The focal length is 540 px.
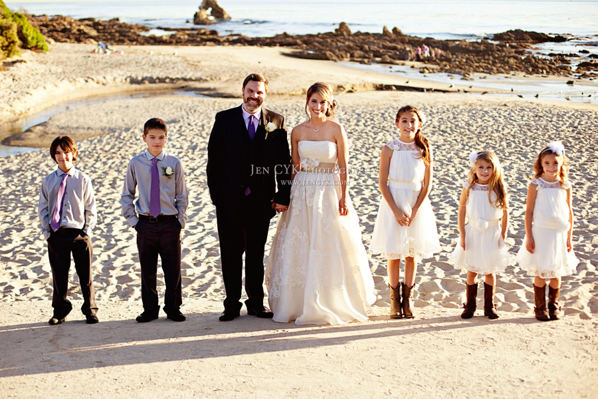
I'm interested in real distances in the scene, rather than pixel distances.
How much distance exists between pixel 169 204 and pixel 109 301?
1.63 metres

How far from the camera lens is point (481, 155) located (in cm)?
430

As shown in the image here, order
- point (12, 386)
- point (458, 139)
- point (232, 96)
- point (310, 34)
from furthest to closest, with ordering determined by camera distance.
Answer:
point (310, 34), point (232, 96), point (458, 139), point (12, 386)

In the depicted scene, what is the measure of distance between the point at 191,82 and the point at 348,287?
1895cm

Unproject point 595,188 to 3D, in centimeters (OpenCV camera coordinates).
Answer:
(472, -17, 863)

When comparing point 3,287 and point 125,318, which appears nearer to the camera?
point 125,318

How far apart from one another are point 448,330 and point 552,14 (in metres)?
26.2

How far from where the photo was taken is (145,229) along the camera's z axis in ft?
14.5

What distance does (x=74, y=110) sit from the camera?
16.9 m

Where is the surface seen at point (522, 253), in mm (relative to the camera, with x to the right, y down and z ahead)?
(1812, 439, 4395)

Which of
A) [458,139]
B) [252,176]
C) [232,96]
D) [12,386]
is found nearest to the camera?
[12,386]

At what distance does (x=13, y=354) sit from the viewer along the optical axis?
155 inches

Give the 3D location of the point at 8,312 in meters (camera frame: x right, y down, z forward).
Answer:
(-2.64, 1.03, 4.93)

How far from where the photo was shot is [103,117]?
15664mm

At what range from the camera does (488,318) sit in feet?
14.8

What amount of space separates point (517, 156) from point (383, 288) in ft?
20.4

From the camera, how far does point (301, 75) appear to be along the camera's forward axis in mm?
23250

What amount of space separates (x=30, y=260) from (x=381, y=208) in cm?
445

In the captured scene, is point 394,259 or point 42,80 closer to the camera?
point 394,259

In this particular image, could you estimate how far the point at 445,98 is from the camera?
18.4 meters

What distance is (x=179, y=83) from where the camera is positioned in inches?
863

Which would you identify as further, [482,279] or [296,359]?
[482,279]

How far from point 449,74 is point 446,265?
23236 millimetres
